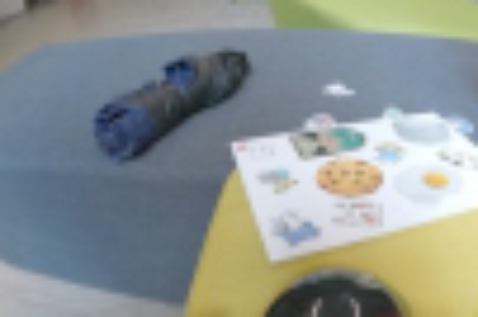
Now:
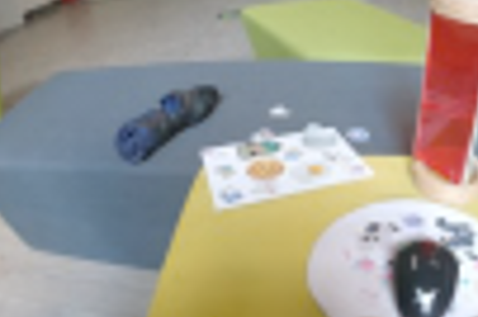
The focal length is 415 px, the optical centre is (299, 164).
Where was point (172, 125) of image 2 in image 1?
[183, 105]
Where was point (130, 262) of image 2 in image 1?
[124, 290]
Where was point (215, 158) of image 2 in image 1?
[255, 156]
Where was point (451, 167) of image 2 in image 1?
out of view
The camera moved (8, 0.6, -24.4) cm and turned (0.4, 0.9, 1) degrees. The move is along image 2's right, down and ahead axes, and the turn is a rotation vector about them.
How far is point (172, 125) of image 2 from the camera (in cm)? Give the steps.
Same point in image 1: (183, 105)
Lens distortion: small
Without the rotation = (183, 105) rotated by (-0.4, -0.9, -1) degrees = (175, 110)
Disparity in y = 110 - 125 = -15 px
Pixels from centre = 110 - 164 = -54 px
Depth = (focal length * move down - pixels from centre * move ahead) / disparity = (415 * 0.6 - (-54) * (-24.4)) / (-15) = (249 - 1317.6) / (-15) = -1068.6 / (-15) = 71.2 cm
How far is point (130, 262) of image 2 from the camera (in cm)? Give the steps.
Same point in image 1: (124, 290)
Lens distortion: too large to triangulate
Estimated depth ≈ 92.8 cm
